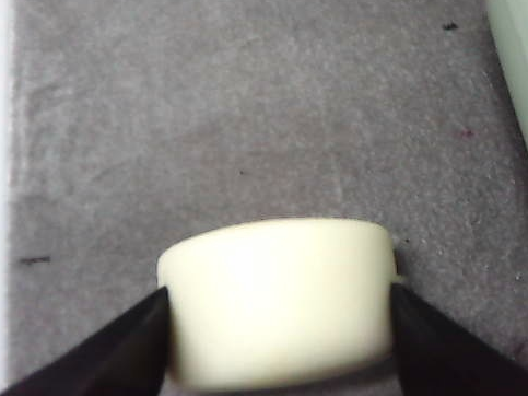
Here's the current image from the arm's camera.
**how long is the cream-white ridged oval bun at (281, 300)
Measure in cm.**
5.0

